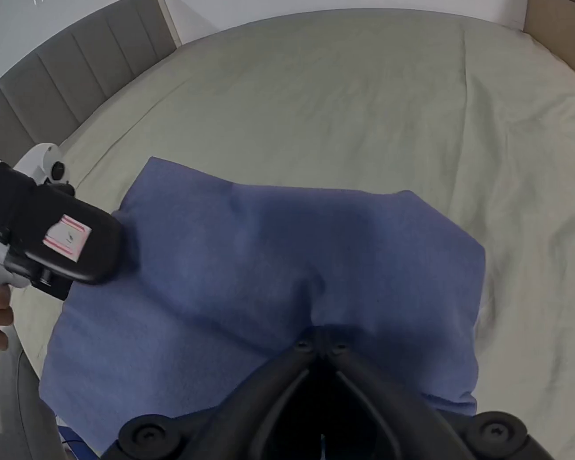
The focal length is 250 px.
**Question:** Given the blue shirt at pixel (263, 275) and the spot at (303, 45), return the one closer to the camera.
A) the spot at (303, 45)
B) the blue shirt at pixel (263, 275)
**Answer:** B

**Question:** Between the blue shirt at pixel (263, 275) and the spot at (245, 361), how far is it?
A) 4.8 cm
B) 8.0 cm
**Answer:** A

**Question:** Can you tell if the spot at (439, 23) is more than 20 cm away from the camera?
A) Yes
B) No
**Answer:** A

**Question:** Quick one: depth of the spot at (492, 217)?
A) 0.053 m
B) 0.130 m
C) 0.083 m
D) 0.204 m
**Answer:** B

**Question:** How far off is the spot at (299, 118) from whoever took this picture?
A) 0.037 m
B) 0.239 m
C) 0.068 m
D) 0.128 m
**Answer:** B

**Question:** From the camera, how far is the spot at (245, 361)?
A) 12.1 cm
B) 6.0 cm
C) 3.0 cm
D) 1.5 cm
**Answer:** A

